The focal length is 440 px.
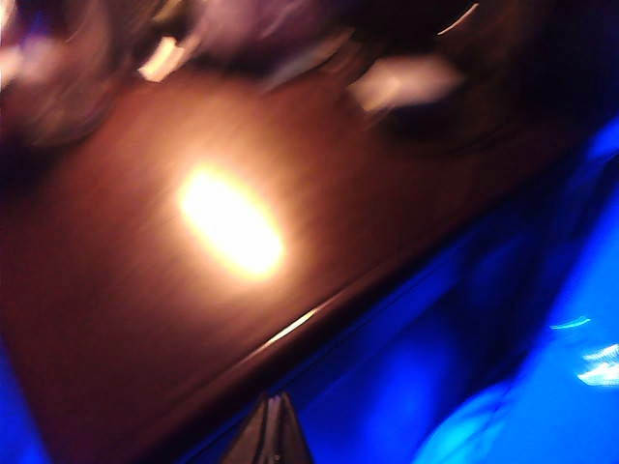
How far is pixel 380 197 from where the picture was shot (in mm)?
348

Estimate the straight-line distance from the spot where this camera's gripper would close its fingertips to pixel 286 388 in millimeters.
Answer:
145

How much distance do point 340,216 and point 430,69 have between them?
0.919 ft

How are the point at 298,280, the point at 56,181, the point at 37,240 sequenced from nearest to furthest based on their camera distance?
the point at 298,280 < the point at 37,240 < the point at 56,181

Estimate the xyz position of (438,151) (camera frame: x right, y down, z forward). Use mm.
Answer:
(116, -74, 413)

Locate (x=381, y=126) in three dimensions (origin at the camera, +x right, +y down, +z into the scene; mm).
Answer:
(69, -108, 453)

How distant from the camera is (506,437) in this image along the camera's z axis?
0.506 meters

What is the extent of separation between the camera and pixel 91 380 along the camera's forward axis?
0.702 ft

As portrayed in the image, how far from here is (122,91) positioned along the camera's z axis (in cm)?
52.4

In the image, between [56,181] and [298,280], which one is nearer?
[298,280]

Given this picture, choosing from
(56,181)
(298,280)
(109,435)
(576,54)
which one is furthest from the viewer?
(576,54)

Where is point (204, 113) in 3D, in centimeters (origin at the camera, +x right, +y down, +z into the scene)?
(-12.0, -12.7, 47.8)

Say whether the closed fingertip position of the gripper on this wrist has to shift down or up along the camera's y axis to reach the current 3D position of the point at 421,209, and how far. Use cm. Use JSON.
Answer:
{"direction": "up", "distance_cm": 5.4}

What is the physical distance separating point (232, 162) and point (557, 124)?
1.100 feet

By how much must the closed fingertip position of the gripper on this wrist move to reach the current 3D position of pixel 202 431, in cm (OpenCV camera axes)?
(-4.2, 5.5, 10.6)

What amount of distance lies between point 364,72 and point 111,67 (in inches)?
13.02

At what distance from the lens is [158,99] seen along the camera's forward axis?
506 mm

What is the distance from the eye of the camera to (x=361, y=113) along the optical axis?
18.97 inches

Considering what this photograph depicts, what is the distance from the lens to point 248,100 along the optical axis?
1.677 ft

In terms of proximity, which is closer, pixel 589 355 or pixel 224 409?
pixel 224 409

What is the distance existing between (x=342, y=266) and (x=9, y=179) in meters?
0.291

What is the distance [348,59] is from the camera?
2.082 feet

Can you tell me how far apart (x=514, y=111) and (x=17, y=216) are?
0.479 metres

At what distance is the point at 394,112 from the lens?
0.446m

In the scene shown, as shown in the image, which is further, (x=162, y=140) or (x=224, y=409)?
(x=162, y=140)

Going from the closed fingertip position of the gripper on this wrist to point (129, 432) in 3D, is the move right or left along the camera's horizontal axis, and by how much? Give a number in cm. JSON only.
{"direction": "left", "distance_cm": 7.2}

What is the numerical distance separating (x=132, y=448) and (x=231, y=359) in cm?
5.7
